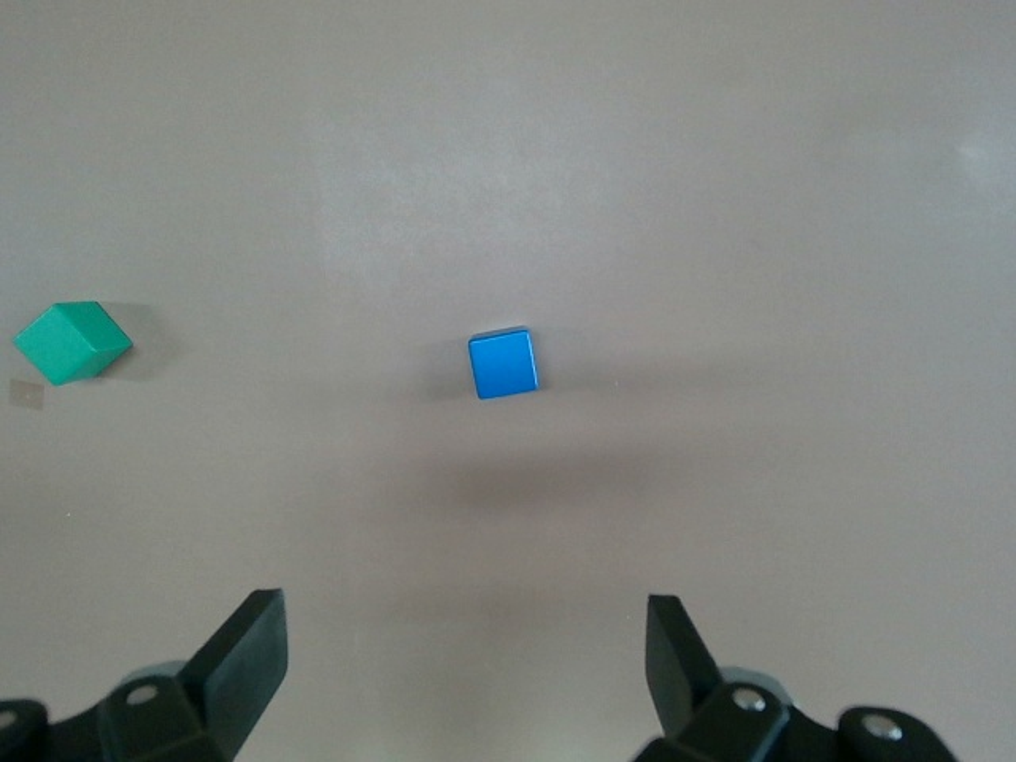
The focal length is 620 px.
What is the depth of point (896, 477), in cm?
56.1
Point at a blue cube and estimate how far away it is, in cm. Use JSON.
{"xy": [502, 357], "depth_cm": 49.3}
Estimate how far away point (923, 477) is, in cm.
56.1
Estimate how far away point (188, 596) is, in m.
0.582
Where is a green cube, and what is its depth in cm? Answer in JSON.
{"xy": [72, 340], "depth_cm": 48.8}
